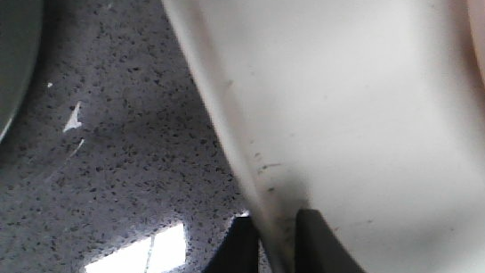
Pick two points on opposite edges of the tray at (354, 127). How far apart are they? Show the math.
True size ≈ 7.7 cm
Edge pixels: (235, 176), (478, 77)
Apparent size = √((478 - 235)² + (176 - 77)²) = 262 px
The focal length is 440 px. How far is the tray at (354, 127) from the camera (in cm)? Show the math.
Depth = focal length × true size / apparent size = 440 × 7.7 / 262 = 12.9 cm
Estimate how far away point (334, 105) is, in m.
0.125
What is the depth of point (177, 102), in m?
0.196
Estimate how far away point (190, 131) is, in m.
0.198
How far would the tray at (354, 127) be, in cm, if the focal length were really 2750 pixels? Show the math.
Depth = focal length × true size / apparent size = 2750 × 7.7 / 262 = 80.8 cm
